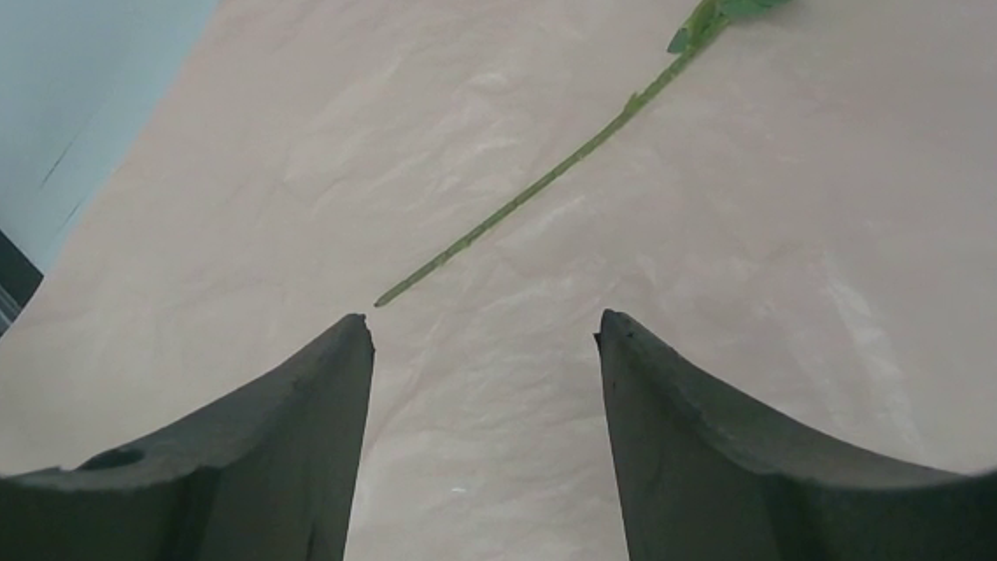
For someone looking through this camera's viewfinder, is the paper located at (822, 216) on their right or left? right
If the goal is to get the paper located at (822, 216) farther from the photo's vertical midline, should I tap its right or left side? left
